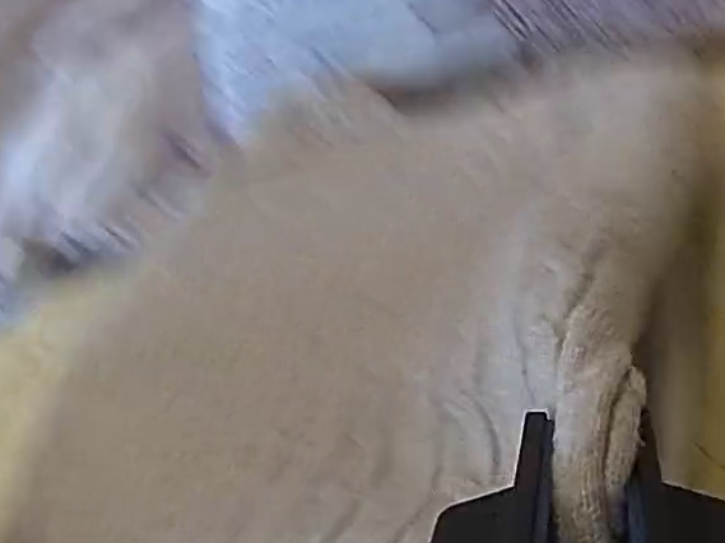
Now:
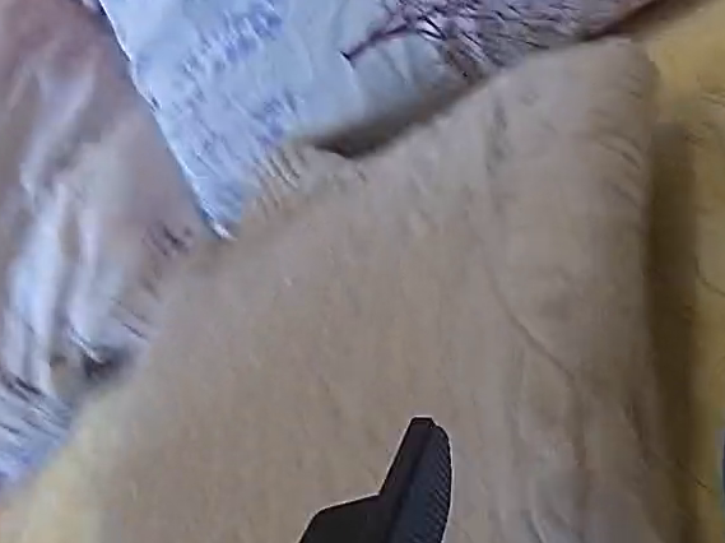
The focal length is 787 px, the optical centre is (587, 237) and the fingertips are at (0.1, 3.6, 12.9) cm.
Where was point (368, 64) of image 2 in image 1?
[449, 37]
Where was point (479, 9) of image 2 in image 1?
[566, 14]
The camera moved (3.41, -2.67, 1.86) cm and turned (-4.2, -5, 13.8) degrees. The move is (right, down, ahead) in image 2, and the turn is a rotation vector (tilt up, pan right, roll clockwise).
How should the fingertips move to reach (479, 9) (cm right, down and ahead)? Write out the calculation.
Match in image 1: (566, 14)
Lens distortion: small
Corrected for the turn = (566, 14) rotated by (4.2, 5, -13.8) degrees = (574, -45)
Disparity in x = 574 - 479 = 95 px
Pixels from centre = 574 - 587 = -13 px
Depth = (focal length × move right - pixels from centre × move ahead) / disparity = (787 × 3.41 - (-13) × 1.86) / 95 = (2683.67 - (-24.18)) / 95 = 2707.85 / 95 = 28.5 cm
Right of the camera ≈ -4.0 cm
Down from the camera ≈ -8.5 cm
Offset = (right, down, depth) - fingertips = (-4.0, -8.5, 28.5) - (0.1, 3.6, 12.9) = (-4.1, -12.1, 15.6) cm
Is that point where the fingertips would close? no
